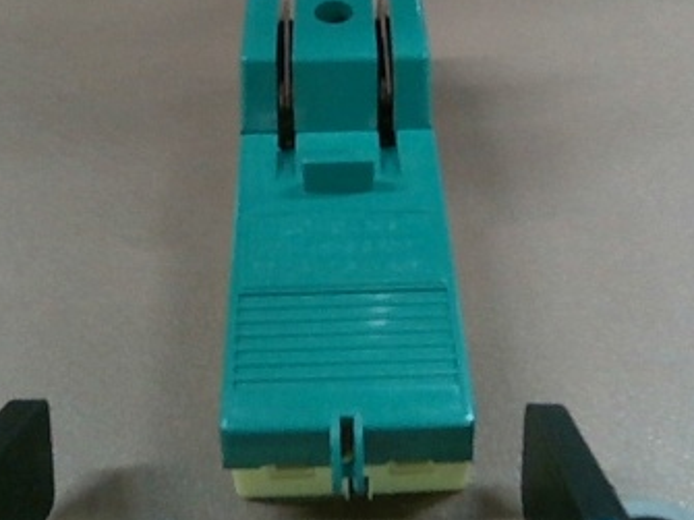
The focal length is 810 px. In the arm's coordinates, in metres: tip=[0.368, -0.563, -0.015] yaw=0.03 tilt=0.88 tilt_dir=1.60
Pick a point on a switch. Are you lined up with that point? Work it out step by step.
Switch: at (342, 262)
Going straight down, the gripper lands at: (287, 449)
Offset right in the picture ≈ 0.013 m
Offset up in the picture ≈ 0.020 m
Picture right, in the arm's axes = (cos(yaw), sin(yaw)) = (cos(0.03), sin(0.03)) = (1.000, 0.030)
Picture up, in the arm's axes = (-sin(yaw), cos(yaw)) = (-0.030, 1.000)
Move = offset right × picture right + offset up × picture up = 0.013 × (1.000, 0.030) + 0.020 × (-0.030, 1.000) = (0.012, 0.020) m
Target = tip + move = (0.368, -0.563) + (0.012, 0.020) = (0.380, -0.543) m
Length of the move = √(0.012² + 0.020²) = 0.023 m
Lined up (within 0.02 m)? 0.023 ≥ 0.02, so no
